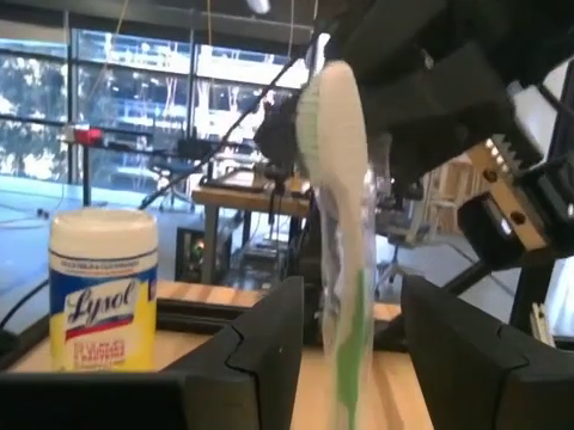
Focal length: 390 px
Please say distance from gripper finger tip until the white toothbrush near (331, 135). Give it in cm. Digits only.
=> 4.2
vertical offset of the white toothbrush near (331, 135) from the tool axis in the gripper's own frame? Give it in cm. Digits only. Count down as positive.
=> -4.1
